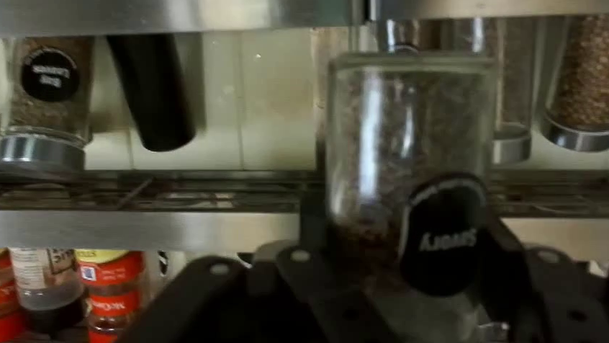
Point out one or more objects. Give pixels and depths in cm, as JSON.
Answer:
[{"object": "black container", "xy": [153, 92], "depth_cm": 32.2}, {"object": "round black label", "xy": [443, 233], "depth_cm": 13.6}, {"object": "spice bottle", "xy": [406, 137], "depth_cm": 12.9}, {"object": "lowest tier", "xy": [118, 6], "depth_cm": 26.7}]

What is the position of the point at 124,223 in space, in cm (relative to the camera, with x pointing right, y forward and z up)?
(-10.4, 30.4, -3.0)

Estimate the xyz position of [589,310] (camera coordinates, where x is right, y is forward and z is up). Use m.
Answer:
(0.052, 0.098, -0.025)

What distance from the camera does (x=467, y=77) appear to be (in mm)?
126

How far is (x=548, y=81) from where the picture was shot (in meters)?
0.341

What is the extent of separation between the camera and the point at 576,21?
0.306 meters

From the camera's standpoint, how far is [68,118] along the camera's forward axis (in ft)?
0.918

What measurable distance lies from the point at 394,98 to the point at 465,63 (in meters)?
0.019

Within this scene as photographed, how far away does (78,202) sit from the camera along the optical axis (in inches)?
13.60

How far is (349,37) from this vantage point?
0.338 metres

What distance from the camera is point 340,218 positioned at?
140 mm

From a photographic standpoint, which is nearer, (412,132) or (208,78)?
(412,132)

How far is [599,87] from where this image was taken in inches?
12.18

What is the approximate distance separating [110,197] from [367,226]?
26.0 cm

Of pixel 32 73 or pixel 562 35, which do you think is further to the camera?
pixel 562 35

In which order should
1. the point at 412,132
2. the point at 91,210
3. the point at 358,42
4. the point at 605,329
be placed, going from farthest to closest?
the point at 358,42, the point at 91,210, the point at 412,132, the point at 605,329

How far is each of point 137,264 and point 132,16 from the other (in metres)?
0.171

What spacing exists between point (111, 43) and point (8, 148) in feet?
0.274
